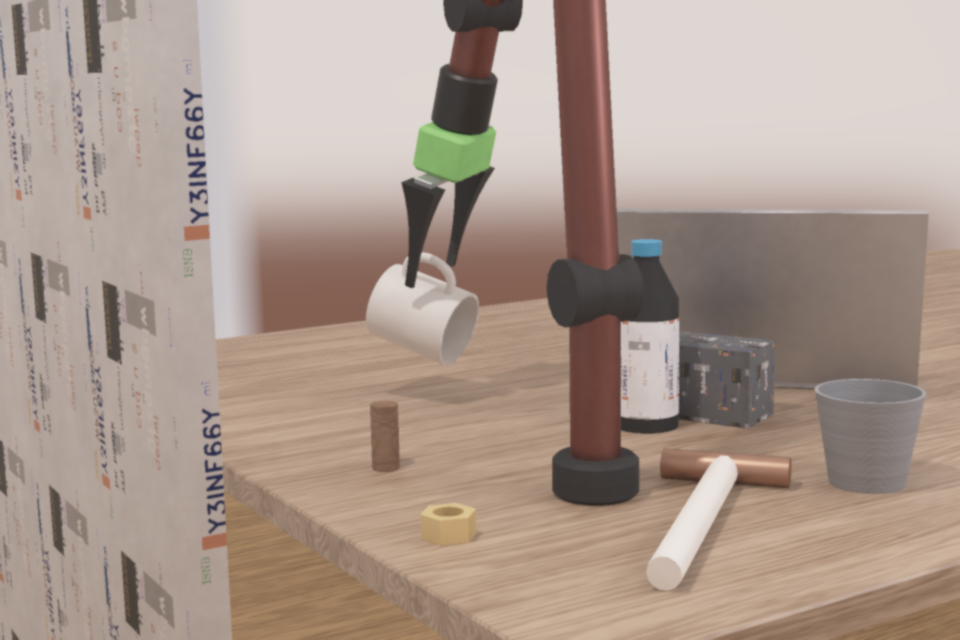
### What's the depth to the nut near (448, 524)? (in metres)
About 1.06 meters.

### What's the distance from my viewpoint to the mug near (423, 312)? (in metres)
About 1.46 meters.

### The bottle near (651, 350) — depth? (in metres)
About 1.36 meters.

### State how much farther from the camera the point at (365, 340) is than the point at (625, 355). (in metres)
About 0.51 meters.

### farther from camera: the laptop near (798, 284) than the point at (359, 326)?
No.

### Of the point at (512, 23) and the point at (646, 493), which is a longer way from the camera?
The point at (512, 23).

